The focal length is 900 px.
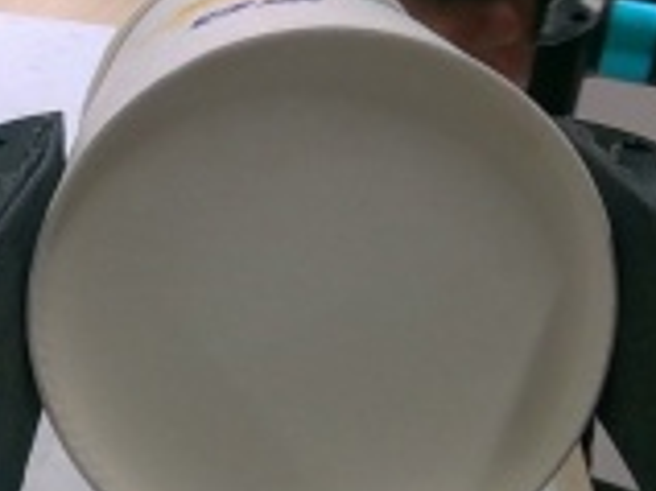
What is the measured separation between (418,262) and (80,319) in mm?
32

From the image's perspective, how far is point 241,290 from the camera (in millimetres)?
83

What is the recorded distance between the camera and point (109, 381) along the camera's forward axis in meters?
0.083

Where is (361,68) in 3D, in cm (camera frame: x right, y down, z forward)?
(0.3, -1.6, 8.0)

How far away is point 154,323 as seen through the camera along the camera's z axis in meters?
0.083

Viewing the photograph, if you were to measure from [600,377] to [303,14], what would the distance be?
44 millimetres

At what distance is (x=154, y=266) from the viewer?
0.268 feet

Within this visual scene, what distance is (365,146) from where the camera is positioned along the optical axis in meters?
0.082

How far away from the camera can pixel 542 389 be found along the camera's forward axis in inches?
3.46

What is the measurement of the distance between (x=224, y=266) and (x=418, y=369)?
0.069ft

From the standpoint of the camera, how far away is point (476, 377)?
0.288 feet

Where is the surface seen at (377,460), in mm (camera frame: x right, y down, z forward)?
(4, 20, 89)

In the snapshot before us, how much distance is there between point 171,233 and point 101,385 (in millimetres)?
16

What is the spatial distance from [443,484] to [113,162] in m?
0.044

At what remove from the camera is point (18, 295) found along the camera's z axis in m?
0.083

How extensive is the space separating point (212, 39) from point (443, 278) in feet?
0.102

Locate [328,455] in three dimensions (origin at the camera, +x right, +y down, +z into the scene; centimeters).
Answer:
(0.0, 2.0, 8.8)

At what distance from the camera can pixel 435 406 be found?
8.8 cm
